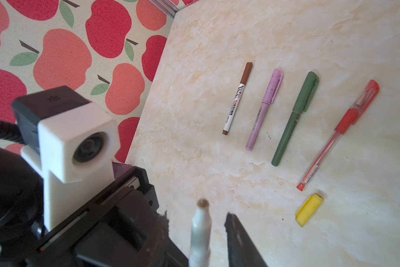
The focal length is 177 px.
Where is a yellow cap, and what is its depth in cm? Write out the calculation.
Pixel: (309, 209)
Opposite edges: (297, 222), (318, 195)
Size in pixels = √((318 − 297)² + (222 − 195)²) = 34 px
Actual size ≈ 4.2 cm
Distance = focal length × actual size / size in pixels = 177 × 4.2 / 34 = 21.9 cm
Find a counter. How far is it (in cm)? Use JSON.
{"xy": [297, 27], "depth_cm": 30.6}
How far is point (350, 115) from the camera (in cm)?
21.4
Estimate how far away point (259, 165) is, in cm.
28.8
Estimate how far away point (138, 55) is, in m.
0.698
